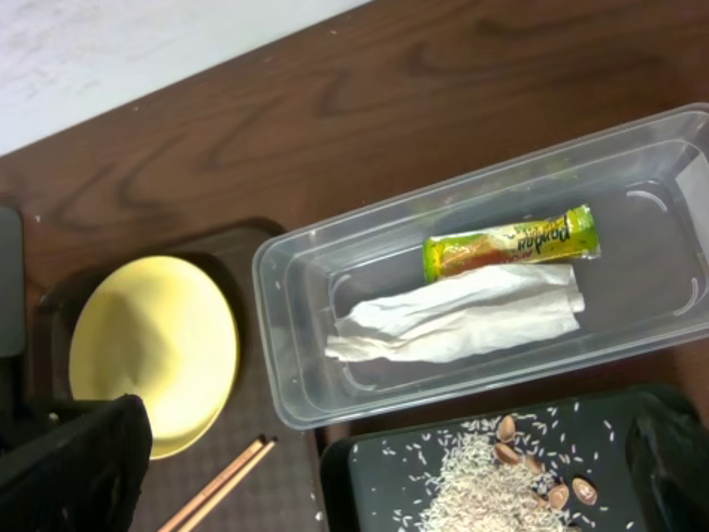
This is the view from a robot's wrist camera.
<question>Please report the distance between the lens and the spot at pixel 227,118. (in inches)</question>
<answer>19.8 in</answer>
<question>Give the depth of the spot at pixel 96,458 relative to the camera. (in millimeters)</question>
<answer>82 mm</answer>
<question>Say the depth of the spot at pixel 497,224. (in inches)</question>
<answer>15.2 in</answer>
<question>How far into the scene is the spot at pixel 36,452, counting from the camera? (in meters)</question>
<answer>0.072 m</answer>
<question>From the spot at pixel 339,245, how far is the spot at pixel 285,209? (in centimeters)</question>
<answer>9.6 cm</answer>
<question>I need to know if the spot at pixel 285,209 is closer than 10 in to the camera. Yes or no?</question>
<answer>No</answer>
